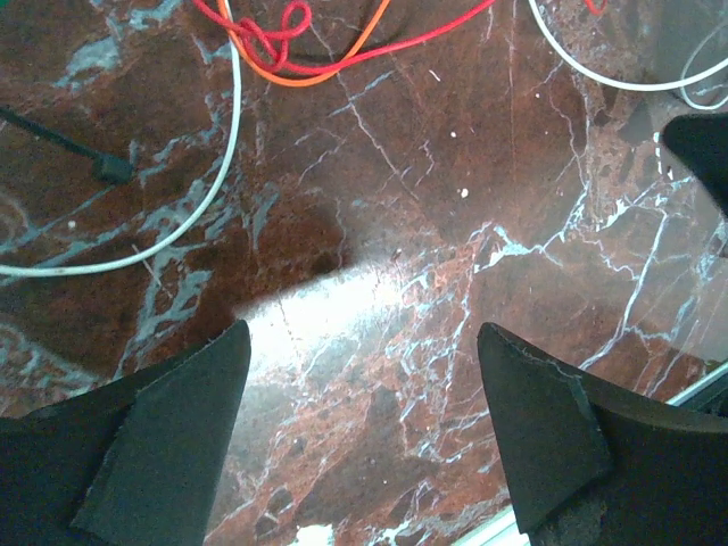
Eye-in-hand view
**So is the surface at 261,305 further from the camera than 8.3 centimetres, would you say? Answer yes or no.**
Yes.

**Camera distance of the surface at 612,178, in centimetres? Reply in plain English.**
The range from the camera to the surface at 612,178 is 23.2 centimetres.

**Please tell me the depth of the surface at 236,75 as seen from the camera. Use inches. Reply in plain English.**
The estimated depth of the surface at 236,75 from the camera is 4.8 inches.

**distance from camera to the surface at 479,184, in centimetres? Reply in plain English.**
The z-distance from the camera to the surface at 479,184 is 18.7 centimetres.

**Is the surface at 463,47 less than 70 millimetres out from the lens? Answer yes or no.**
No.

